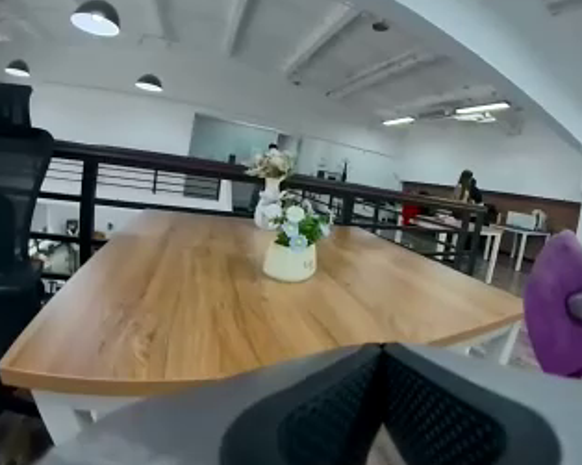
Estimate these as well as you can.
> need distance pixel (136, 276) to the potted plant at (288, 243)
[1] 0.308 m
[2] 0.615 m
[1] 0.308 m
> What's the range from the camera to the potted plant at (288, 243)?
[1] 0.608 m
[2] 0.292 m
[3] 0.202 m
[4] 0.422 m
[1] 0.608 m
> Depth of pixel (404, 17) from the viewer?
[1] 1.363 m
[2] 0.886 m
[1] 1.363 m
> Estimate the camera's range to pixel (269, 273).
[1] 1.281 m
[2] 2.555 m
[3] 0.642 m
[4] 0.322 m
[3] 0.642 m
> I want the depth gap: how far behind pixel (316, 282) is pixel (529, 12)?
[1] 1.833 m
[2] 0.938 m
[2] 0.938 m
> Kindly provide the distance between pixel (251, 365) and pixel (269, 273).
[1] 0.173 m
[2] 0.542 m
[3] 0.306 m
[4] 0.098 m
[3] 0.306 m
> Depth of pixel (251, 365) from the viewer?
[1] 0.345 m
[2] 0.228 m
[1] 0.345 m
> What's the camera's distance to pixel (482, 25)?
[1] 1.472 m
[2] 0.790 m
[1] 1.472 m
